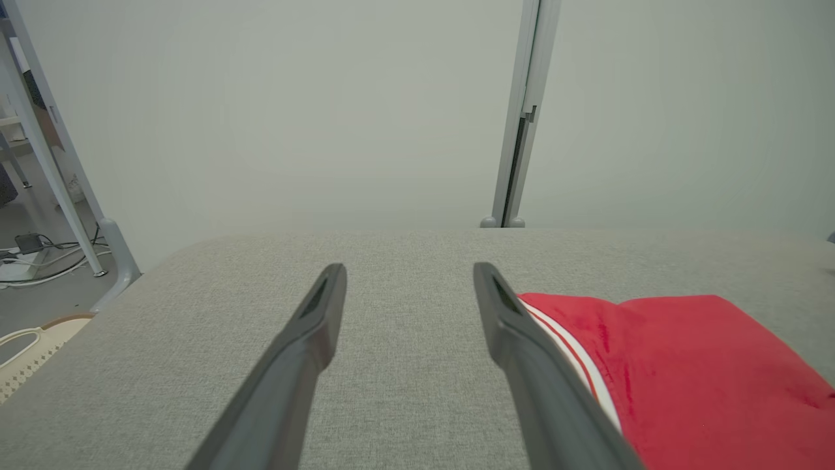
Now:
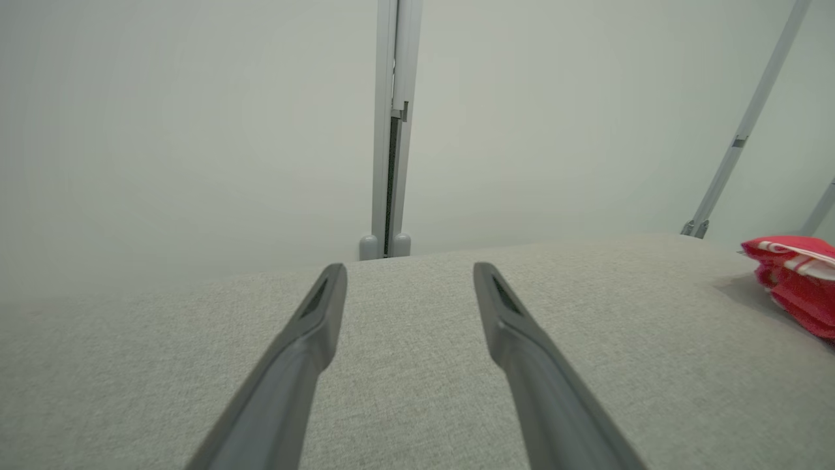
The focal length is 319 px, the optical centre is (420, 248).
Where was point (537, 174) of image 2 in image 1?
[654, 171]
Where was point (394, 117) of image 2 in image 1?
[522, 118]
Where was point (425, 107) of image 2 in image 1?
[550, 110]
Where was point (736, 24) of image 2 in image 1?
out of view
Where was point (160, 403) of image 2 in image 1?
[404, 276]
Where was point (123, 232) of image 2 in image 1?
[320, 200]
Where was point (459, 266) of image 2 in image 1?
[574, 234]
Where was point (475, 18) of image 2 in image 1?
[603, 32]
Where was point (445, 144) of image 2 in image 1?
[565, 141]
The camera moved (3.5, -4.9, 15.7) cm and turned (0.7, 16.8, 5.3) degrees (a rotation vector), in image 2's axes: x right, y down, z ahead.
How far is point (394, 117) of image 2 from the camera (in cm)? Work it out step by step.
In image 1: (522, 118)
Lens distortion: small
With the camera's turn undone = (522, 118) rotated by (-0.7, -16.8, -5.3) degrees = (414, 124)
Shift in x = 414 − 394 = 20 px
Pixels from centre = 414 − 420 = -6 px
Depth = (focal length × move right − pixels from centre × move ahead) / shift = (319 × 3.5 − (-6) × 15.7) / 20 = (1116.5 − (-94.2)) / 20 = 1210.7 / 20 = 60.5 cm
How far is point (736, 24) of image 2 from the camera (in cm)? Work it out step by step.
In image 1: out of view, so can't triangulate
Depth by eye ≈ 72.0 cm
